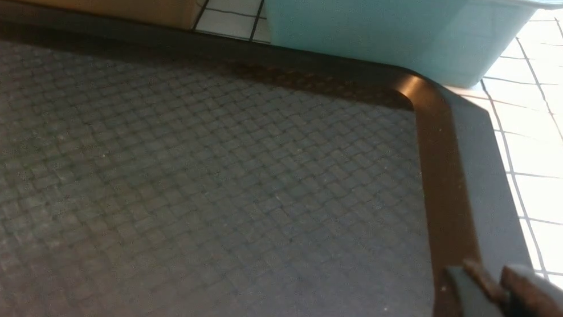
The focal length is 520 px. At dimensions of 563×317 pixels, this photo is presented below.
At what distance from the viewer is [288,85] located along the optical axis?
0.361m

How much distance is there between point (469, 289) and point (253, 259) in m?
0.155

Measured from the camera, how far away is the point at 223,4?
44.1cm

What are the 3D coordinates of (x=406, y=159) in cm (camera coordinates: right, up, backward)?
(7.7, -0.1, -31.8)

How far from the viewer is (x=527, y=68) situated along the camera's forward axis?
0.420 metres

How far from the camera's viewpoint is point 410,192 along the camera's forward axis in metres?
0.296

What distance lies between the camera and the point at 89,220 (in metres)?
0.254

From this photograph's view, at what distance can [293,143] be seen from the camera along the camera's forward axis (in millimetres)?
315

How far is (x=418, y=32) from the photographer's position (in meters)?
0.354

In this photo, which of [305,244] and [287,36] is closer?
[305,244]

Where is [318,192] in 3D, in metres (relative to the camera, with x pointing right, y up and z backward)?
(0.020, -0.019, -0.287)

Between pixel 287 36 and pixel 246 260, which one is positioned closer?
pixel 246 260

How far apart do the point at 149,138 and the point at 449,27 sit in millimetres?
209

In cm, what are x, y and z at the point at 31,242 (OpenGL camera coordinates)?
(-11.6, -3.9, -24.0)

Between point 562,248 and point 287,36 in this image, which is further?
point 287,36

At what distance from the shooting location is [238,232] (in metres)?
0.260

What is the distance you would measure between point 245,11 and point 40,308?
0.295 meters

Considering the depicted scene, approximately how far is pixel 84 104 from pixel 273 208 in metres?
0.137

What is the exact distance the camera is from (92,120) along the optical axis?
0.308 m

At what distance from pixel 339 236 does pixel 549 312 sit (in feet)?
0.555

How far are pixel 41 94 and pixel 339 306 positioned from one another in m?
0.220
